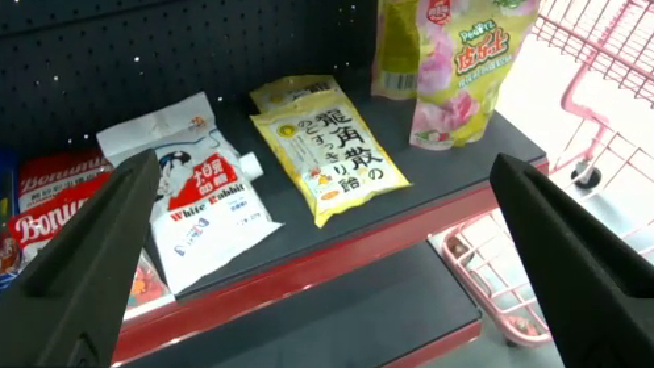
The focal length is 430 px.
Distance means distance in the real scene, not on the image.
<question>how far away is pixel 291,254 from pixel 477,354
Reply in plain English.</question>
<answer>The distance from pixel 477,354 to pixel 291,254 is 25.2 inches.</answer>
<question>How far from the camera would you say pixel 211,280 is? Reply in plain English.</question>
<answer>Relative to the camera, pixel 211,280 sits at a depth of 17.5 inches.</answer>
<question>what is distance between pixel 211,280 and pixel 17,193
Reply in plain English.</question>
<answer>Taking depth into account, pixel 211,280 and pixel 17,193 are 10.8 inches apart.</answer>
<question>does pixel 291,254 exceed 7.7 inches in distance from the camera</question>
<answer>Yes</answer>
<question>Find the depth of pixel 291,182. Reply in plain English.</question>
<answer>The depth of pixel 291,182 is 21.1 inches.</answer>
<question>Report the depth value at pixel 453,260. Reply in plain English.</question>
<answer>Pixel 453,260 has a depth from the camera of 36.5 inches.</answer>
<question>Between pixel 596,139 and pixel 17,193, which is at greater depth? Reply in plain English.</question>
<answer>As for pixel 596,139 and pixel 17,193, the farther away is pixel 596,139.</answer>
